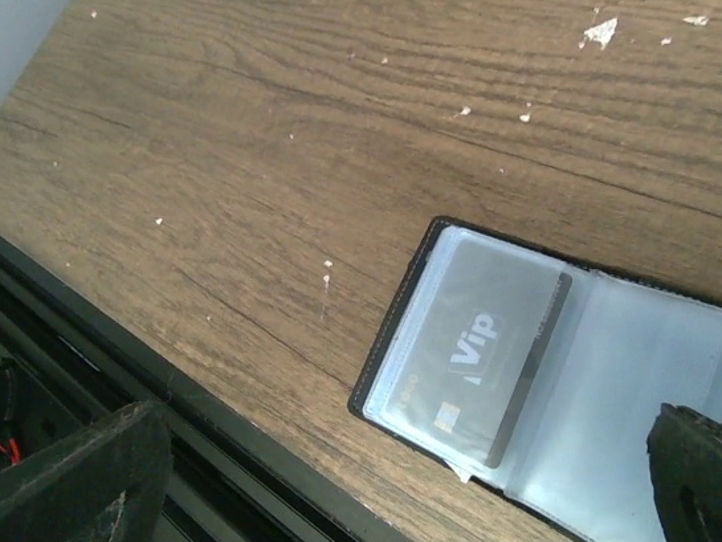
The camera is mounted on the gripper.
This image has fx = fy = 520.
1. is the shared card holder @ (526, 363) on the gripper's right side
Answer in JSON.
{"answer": true}
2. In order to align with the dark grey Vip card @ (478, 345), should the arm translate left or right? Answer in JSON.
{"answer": "right"}
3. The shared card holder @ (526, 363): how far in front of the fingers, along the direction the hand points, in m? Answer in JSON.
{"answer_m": 0.101}
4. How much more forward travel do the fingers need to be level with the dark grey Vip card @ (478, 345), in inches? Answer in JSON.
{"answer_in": 4.4}
